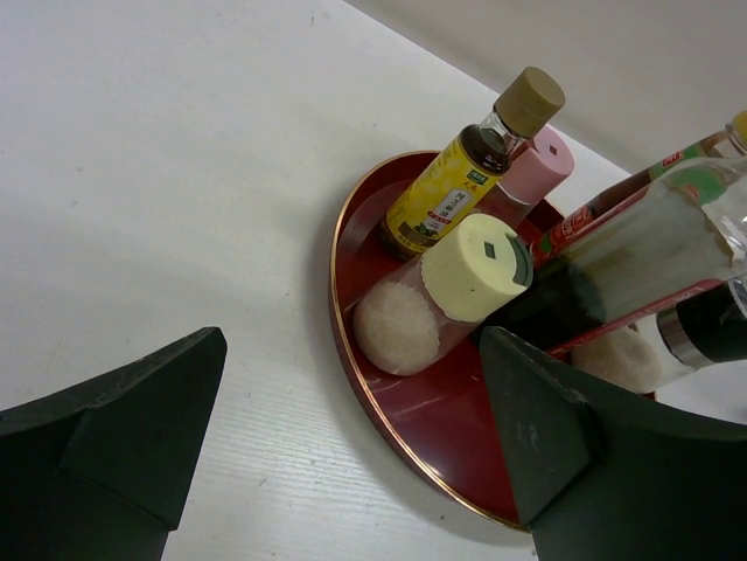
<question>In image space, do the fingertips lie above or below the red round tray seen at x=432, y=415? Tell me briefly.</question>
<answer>The fingertips appear above the red round tray seen at x=432, y=415 in the picture.</answer>
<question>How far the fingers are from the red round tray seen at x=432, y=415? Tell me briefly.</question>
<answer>The distance from the fingertips to the red round tray seen at x=432, y=415 is 16.3 cm.</answer>
